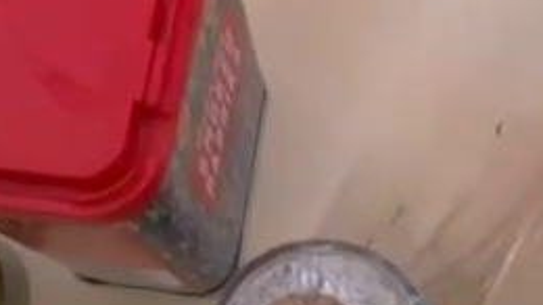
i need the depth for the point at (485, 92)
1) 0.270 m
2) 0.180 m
2
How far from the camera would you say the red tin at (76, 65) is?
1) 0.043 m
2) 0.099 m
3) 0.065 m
2
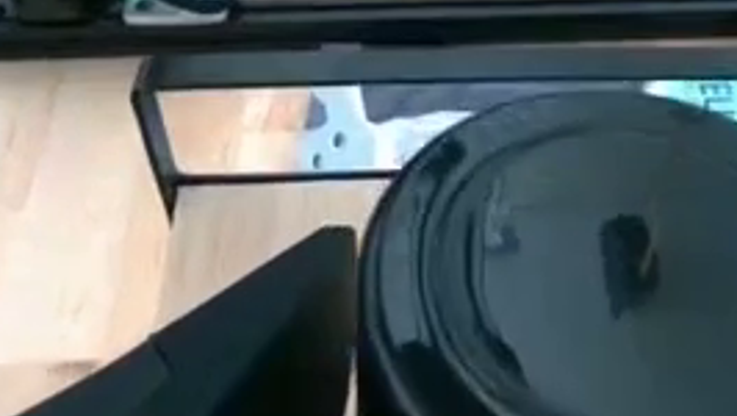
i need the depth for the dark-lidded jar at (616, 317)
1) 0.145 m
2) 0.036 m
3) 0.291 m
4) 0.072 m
4
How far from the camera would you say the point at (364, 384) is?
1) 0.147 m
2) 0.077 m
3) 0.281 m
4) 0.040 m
2
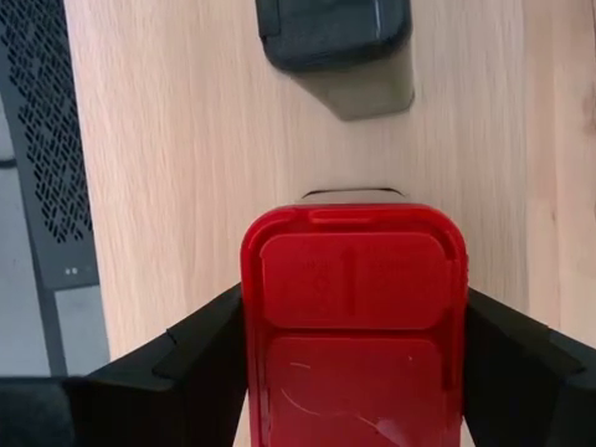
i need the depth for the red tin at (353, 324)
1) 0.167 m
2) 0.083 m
2
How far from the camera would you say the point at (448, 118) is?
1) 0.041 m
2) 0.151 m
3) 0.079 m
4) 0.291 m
2
